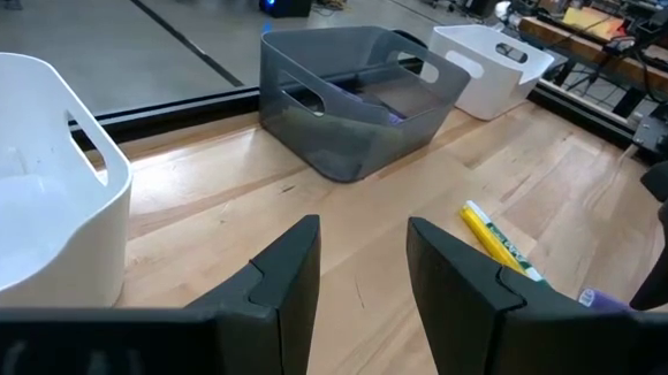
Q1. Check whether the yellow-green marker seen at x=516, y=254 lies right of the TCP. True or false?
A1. true

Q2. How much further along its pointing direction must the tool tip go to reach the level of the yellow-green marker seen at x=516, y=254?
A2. Approx. 16.0 centimetres.

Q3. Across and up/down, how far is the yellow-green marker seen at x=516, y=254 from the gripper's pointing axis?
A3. Right 13.3 centimetres, down 10.9 centimetres.

